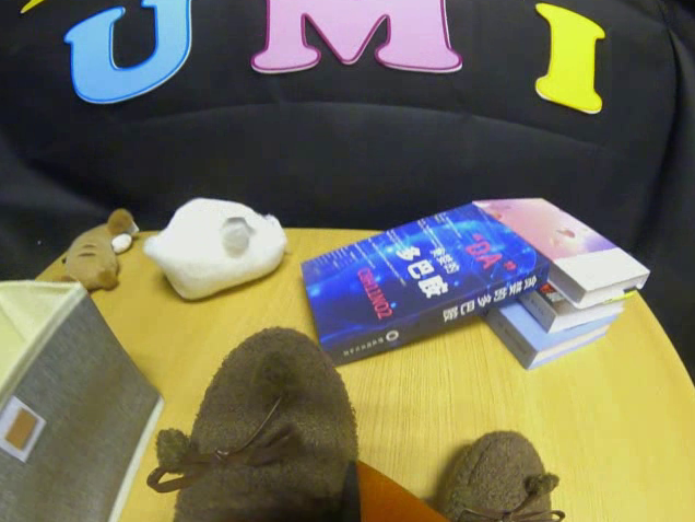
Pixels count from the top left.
Check whether the distance from the camera to the surface at x=564, y=182 exceeds 10 inches. Answer in JSON.
Answer:
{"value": true}
Check whether the distance from the camera to the surface at x=130, y=438 exceeds 5 inches. Answer in JSON.
Answer:
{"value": true}
Check whether the distance from the camera to the surface at x=393, y=452 exceeds 20 inches. Answer in JSON.
Answer:
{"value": false}
